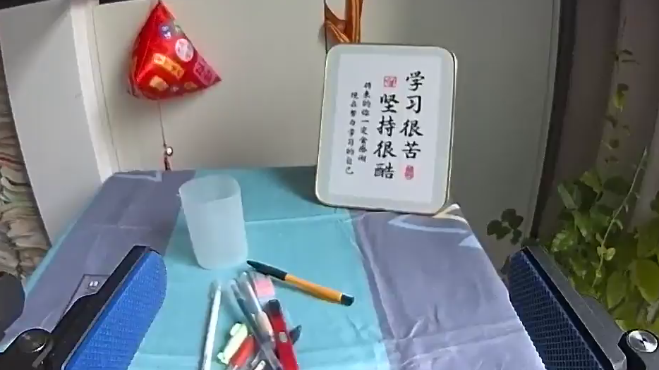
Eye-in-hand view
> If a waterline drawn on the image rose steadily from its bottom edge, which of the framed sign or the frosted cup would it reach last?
The framed sign
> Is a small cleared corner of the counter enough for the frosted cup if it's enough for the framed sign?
Yes
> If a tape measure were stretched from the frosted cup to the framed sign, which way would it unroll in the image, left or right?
Right
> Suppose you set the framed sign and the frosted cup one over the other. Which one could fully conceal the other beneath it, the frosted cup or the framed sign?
The framed sign
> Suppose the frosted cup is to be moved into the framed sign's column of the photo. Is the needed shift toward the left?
No
